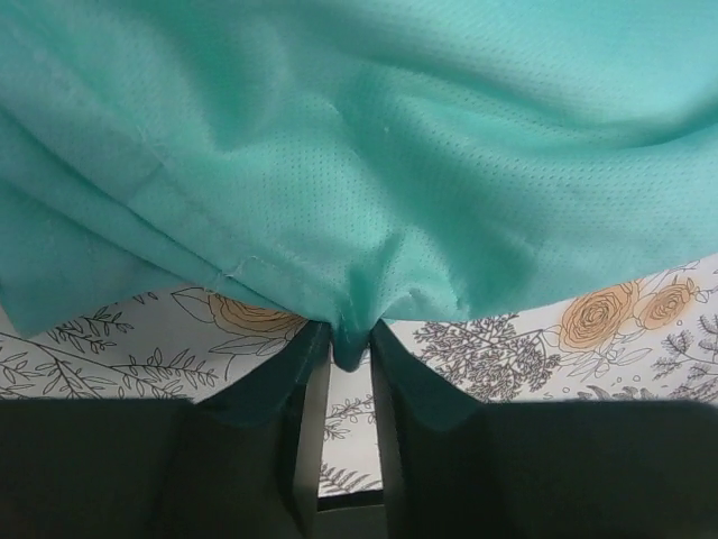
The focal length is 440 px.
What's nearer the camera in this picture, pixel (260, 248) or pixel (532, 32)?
pixel (532, 32)
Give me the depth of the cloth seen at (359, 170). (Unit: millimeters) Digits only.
118
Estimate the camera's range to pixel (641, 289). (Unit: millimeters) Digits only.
193
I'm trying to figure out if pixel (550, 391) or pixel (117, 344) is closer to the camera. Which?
pixel (117, 344)
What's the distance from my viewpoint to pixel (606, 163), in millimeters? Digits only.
113
